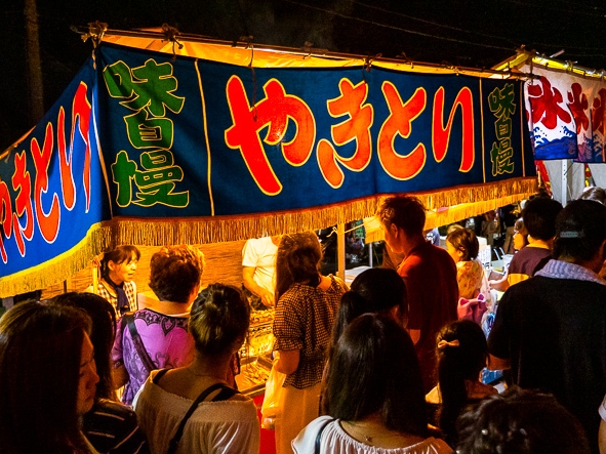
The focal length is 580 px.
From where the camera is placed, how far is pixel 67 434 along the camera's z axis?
5.98 feet

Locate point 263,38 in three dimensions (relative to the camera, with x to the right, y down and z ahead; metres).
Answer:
(-1.17, -5.60, 17.30)

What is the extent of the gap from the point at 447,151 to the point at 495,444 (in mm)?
3886

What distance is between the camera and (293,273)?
384 centimetres

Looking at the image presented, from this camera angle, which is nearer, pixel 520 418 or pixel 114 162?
pixel 520 418

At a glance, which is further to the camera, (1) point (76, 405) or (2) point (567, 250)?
(2) point (567, 250)

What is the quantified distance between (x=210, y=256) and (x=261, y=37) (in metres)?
12.2

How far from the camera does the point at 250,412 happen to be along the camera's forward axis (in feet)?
7.96

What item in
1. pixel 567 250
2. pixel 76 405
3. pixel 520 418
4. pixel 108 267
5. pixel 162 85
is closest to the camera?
pixel 520 418

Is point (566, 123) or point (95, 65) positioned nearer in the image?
point (95, 65)

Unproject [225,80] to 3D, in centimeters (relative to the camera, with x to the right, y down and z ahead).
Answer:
(-50, -95, 379)

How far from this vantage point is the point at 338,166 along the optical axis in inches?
173

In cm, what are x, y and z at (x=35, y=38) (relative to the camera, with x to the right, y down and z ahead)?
(-417, -295, 935)

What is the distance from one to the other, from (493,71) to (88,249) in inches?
165

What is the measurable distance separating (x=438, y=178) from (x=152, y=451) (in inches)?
134

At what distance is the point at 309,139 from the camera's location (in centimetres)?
423

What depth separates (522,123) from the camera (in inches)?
229

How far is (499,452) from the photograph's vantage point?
1473mm

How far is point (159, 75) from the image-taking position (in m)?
3.51

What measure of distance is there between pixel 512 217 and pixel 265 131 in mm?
17816

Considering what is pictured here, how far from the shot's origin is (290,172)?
163 inches

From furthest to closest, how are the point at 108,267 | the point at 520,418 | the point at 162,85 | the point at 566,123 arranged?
the point at 566,123
the point at 108,267
the point at 162,85
the point at 520,418

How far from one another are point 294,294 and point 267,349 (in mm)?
1937
